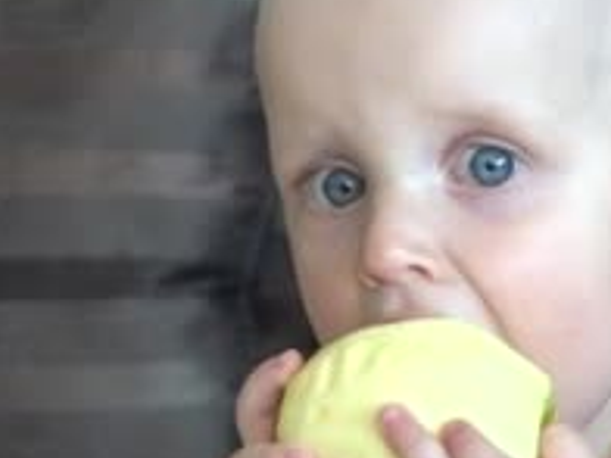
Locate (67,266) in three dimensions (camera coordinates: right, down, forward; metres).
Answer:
(-0.14, 0.02, 1.66)

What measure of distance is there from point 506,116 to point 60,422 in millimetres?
771

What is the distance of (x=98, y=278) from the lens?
1.66 metres

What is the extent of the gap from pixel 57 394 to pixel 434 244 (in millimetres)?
759

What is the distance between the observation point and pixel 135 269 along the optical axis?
1.66m

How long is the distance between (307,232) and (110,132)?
71 cm

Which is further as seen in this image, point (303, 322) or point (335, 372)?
point (303, 322)

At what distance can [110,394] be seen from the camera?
1652 mm

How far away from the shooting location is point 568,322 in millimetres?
953

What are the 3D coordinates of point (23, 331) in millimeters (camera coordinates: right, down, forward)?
(-169, 62, 1662)

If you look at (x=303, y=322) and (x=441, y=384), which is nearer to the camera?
(x=441, y=384)

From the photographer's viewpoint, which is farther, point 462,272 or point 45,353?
point 45,353

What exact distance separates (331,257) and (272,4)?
92 millimetres

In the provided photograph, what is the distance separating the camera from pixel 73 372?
5.44 feet

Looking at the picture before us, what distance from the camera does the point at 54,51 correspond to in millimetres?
1672

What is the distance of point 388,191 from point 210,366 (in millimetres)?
745

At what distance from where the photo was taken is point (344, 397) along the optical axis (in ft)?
2.89

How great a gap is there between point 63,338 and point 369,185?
74 centimetres

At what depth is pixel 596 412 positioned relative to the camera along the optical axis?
3.34 feet

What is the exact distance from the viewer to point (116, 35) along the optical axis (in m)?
1.67

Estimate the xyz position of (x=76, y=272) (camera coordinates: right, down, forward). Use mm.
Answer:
(-138, 26, 1662)
